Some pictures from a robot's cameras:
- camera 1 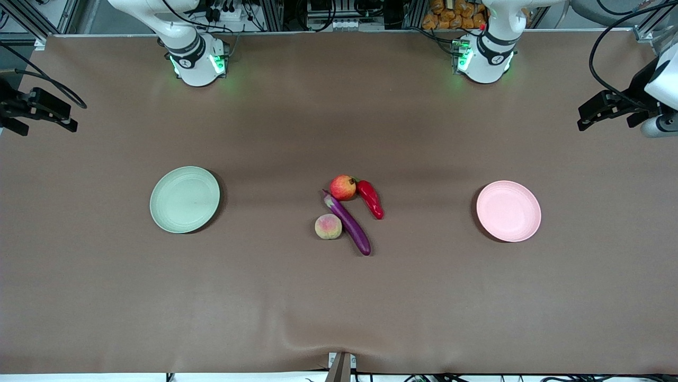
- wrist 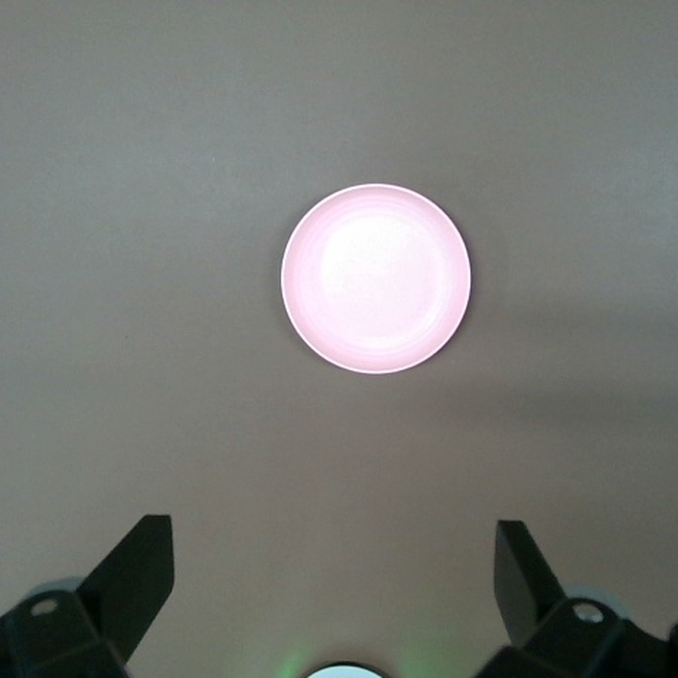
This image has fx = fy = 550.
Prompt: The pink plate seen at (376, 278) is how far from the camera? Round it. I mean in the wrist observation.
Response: 23 inches

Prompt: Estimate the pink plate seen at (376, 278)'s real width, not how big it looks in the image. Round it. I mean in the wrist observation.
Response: 8 inches

